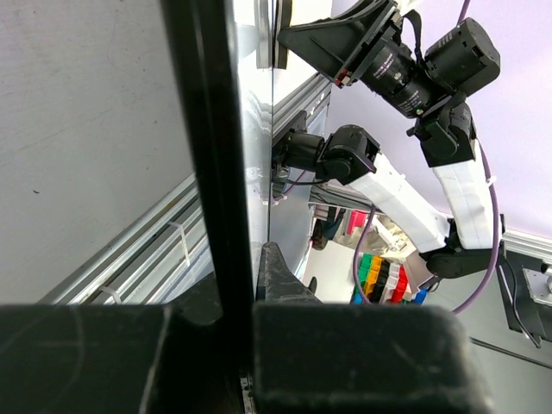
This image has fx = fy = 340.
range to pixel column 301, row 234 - 98.3cm
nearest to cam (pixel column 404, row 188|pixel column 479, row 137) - pixel column 404, row 188
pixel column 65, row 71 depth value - 19.0cm
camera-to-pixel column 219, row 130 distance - 4.7cm
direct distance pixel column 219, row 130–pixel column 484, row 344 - 372.7cm
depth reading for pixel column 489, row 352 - 297.5cm
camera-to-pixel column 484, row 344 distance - 299.6cm
